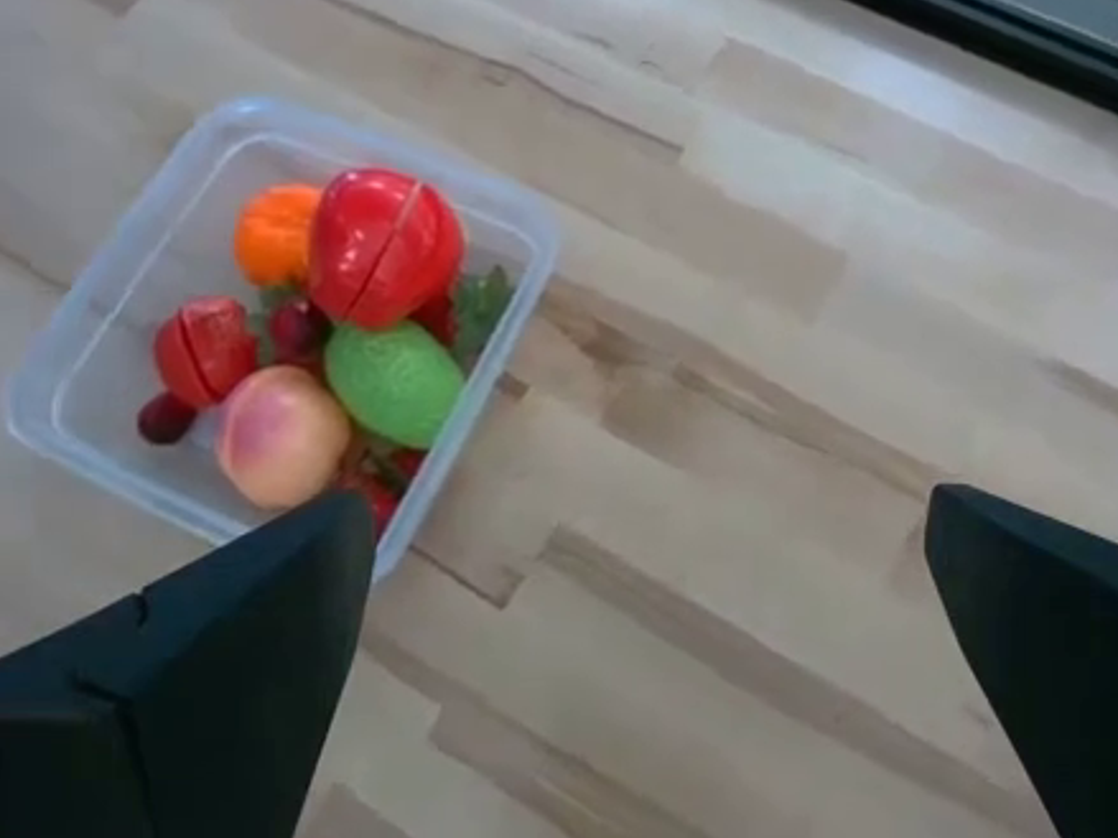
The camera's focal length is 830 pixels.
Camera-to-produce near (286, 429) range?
0.324 m
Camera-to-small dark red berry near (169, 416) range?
0.356 m
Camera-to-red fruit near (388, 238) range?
0.308 m
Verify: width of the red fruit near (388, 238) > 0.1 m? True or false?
false
